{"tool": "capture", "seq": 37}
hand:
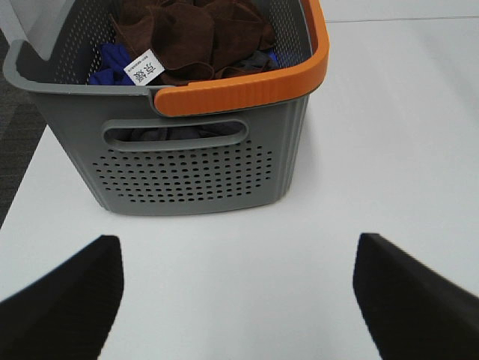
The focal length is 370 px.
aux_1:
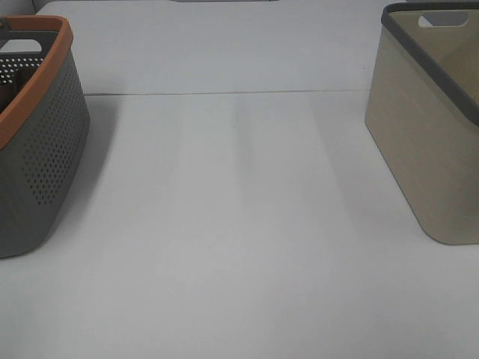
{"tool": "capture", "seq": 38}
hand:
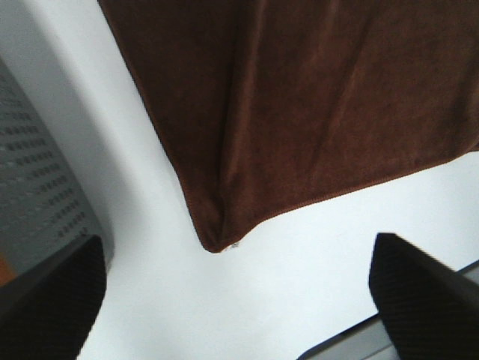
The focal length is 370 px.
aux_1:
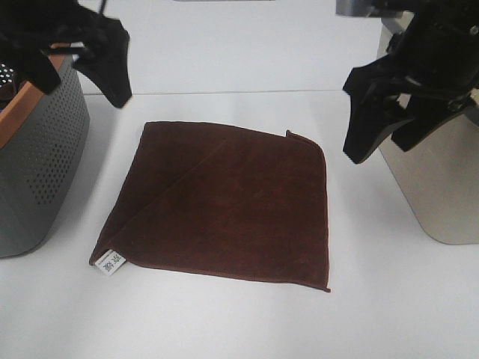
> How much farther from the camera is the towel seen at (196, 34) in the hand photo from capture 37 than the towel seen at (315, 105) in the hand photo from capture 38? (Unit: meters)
0.123 m
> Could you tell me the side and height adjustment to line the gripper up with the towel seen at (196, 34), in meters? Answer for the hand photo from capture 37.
0.046 m left; 0.059 m up
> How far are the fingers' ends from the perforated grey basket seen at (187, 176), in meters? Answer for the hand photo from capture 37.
0.243 m
